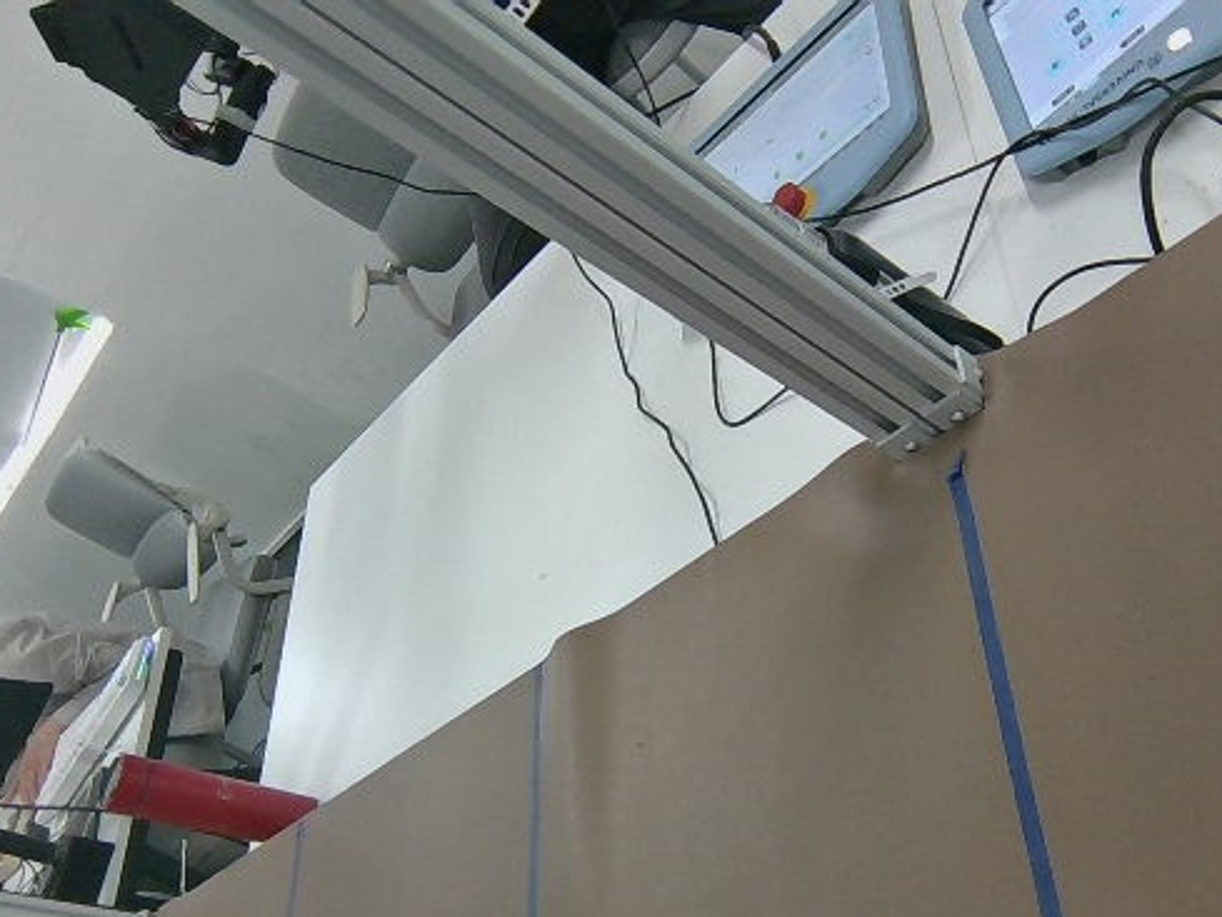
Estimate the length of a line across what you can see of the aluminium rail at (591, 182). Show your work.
Actual span ≈ 6.6 cm
Edges: (555, 240), (638, 109)
Apparent span = √((638 − 555)² + (240 − 109)²) = 155 px
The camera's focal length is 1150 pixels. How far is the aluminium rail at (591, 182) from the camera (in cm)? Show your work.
Distance = focal length × actual span / apparent span = 1150 × 6.6 / 155 = 49.0 cm
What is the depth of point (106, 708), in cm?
223.2
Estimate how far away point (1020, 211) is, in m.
0.816
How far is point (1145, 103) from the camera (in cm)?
72.7
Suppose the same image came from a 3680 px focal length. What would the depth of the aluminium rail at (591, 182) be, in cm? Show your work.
Distance = focal length × actual span / apparent span = 3680 × 6.6 / 155 = 156.7 cm
